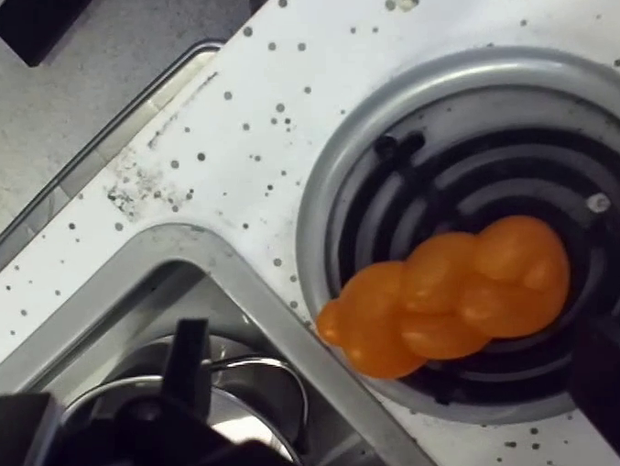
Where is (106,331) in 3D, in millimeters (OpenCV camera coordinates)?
(-86, 41, 277)

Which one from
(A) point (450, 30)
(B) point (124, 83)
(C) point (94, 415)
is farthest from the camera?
(B) point (124, 83)

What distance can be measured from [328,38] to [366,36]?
0.01 metres

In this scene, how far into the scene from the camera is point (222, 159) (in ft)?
0.81

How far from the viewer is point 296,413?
0.28m

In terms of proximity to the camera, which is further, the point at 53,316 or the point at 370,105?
the point at 53,316

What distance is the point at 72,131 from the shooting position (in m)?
0.89

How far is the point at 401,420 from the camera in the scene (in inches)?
10.83

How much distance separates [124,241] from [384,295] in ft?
0.35

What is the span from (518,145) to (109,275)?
0.529ft

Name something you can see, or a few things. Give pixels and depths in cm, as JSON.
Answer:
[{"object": "grey sink", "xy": [173, 243], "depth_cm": 25.8}, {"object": "pot", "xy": [245, 423], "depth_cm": 28.1}]

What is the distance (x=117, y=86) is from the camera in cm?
86.1

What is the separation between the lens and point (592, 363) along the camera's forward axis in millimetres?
156

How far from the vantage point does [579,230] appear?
22.6 cm

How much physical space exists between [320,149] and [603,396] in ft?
0.42

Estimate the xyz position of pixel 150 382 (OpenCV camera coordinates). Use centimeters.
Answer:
(-6.8, 6.4, 28.2)

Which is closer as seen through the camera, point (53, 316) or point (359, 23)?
point (359, 23)

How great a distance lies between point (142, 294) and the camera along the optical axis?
10.62 inches
